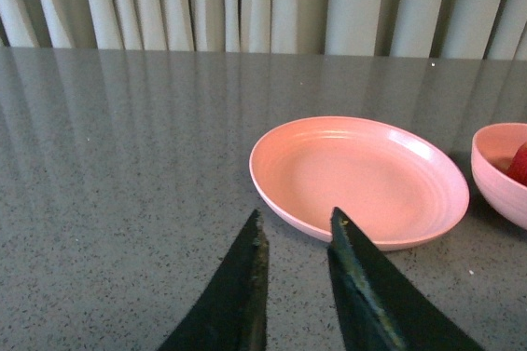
<question>How distant is the bowl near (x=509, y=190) from the gripper fingertips?</question>
<answer>10.2 inches, roughly.</answer>
<question>How far is the fingertip position from the plate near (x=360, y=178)?</question>
<answer>I estimate 11.0 inches.</answer>
